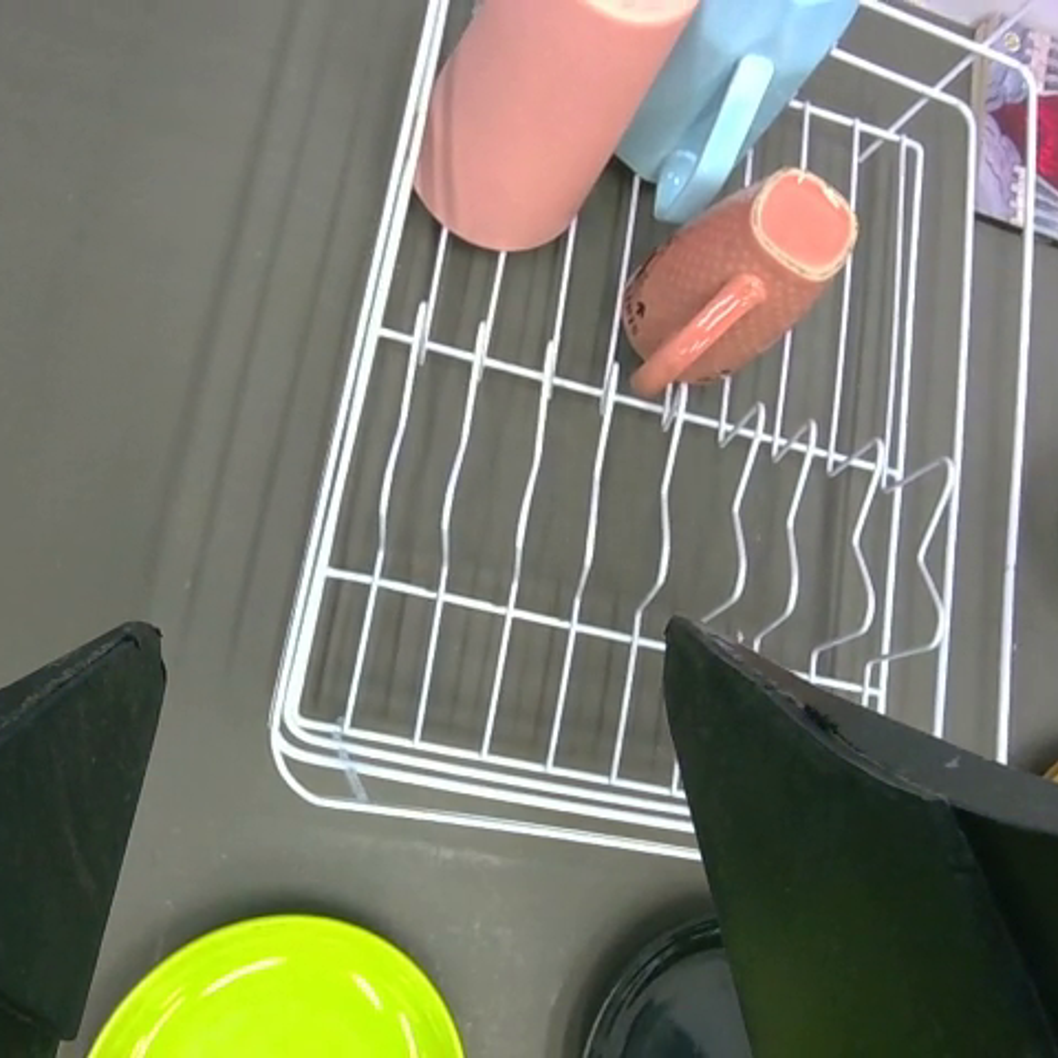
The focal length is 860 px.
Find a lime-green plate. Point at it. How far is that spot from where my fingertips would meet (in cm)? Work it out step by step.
Where the fingertips would meet: pixel (409, 641), depth ≈ 14.9 cm
Lime-green plate: pixel (276, 986), depth ≈ 33.6 cm
Forward = object depth - fingertip depth = 33.6 - 14.9 = 18.7 cm
Right of the fingertips ≈ -5.1 cm
Down from the fingertips ≈ 16.0 cm
Distance = √(forward² + right² + down²) = √(18.7² + (-5.1)² + 16.0²) = 25.1 cm
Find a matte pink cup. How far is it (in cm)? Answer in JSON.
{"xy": [547, 78], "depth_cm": 30.2}
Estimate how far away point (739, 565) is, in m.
0.42
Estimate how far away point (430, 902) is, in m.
0.36
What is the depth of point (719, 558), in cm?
41.8
